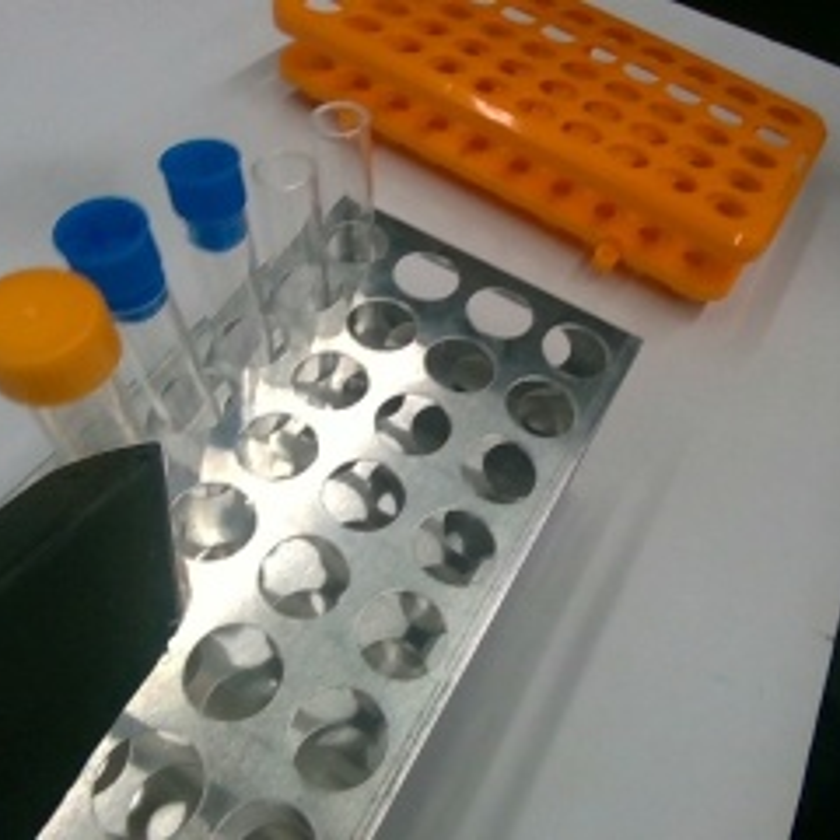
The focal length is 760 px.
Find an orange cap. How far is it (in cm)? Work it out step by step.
Location: (36, 323)
Edges: (10, 273), (73, 398)
Span in pixels = √((73 − 10)² + (398 − 273)²) = 140 px
Physical span ≈ 2.3 cm
Depth = focal length × physical span / span in pixels = 760 × 2.3 / 140 = 12.5 cm
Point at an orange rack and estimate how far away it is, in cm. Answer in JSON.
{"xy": [645, 148], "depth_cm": 31.8}
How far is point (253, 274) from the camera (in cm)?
17.8
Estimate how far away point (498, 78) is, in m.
0.330
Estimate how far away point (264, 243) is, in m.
0.182
